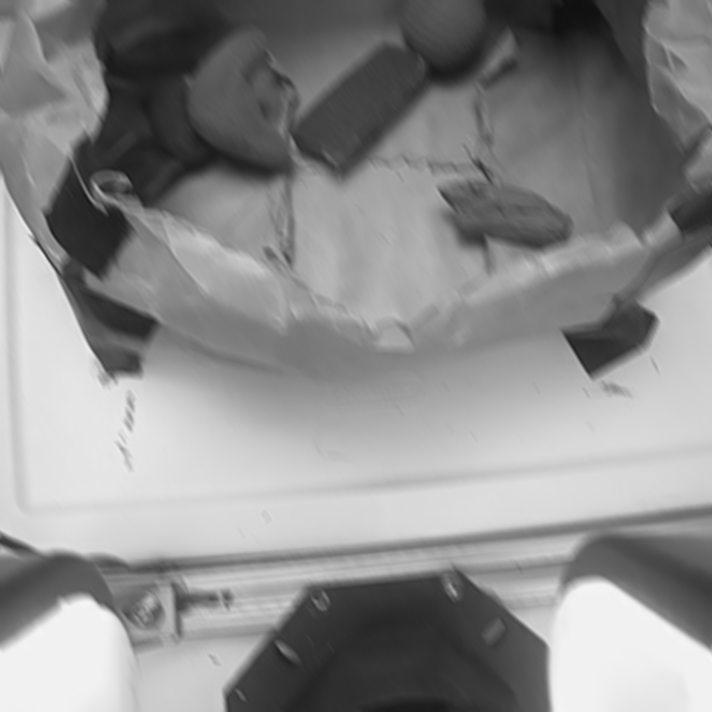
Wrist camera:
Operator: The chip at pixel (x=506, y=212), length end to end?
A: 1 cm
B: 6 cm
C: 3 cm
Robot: B: 6 cm
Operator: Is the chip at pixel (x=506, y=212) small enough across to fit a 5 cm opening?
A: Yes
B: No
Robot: A: Yes
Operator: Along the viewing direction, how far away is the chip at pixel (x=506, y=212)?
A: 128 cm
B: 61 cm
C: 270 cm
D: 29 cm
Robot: D: 29 cm
